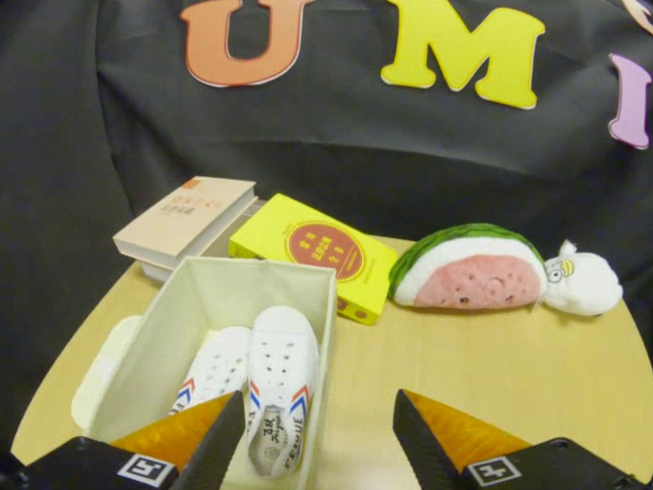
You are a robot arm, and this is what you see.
More than 30 in between the camera and the watermelon-slice plush @ (470, 269)? Write 1 for yes and 0 for no.
0
What is the distance between the camera and the spot at (341, 112)? [inches] Roughly is fine.
approximately 24 in
What's the z-distance of the spot at (426, 106) from the camera? [inches] Roughly is fine.
approximately 22 in
Tell me the distance between the yellow book @ (313, 250) and the watermelon-slice plush @ (470, 269). [inches] Roughly is fine.
approximately 10 in
What distance separates the small white plush @ (582, 281) from the camera? [inches] Roughly is fine.
approximately 16 in
Depth estimate for the round wooden table @ (522, 373), please. [inches] Roughly is fine.
approximately 14 in
